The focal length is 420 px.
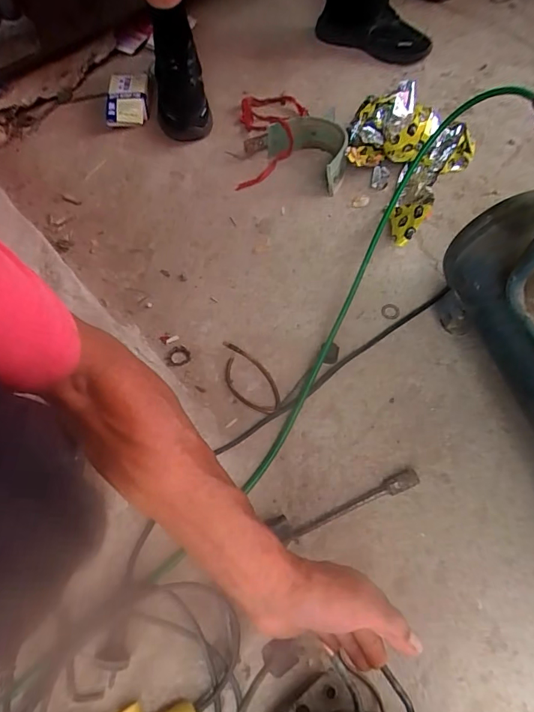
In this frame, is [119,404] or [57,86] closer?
[119,404]

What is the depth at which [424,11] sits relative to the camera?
106.6cm

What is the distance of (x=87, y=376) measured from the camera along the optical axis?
1.084 feet

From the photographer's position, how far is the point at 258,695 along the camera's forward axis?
0.454 metres

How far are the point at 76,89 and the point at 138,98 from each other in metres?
0.239

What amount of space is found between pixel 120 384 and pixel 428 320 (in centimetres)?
50.0

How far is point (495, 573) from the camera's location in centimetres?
49.9

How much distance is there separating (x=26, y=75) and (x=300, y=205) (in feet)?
2.167

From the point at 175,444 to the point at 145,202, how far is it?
0.630m

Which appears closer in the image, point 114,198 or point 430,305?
point 430,305

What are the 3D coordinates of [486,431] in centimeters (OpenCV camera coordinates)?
(30.0, 10.4, 57.4)

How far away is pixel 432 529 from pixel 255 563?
0.297 m

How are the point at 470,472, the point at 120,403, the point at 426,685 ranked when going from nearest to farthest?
the point at 120,403 → the point at 426,685 → the point at 470,472

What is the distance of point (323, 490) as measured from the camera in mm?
551

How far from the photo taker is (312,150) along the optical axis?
2.778 feet

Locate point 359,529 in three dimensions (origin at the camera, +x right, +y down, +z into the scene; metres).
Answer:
(0.117, 0.218, 0.527)

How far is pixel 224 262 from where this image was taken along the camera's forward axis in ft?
2.430

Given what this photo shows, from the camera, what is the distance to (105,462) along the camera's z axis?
0.350 meters

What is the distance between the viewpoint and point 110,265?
754mm

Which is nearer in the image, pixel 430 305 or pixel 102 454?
pixel 102 454

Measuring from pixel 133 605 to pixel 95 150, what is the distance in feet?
2.834

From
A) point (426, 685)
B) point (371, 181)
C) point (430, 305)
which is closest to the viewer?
point (426, 685)

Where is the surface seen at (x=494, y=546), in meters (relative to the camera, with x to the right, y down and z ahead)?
(0.278, 0.233, 0.512)
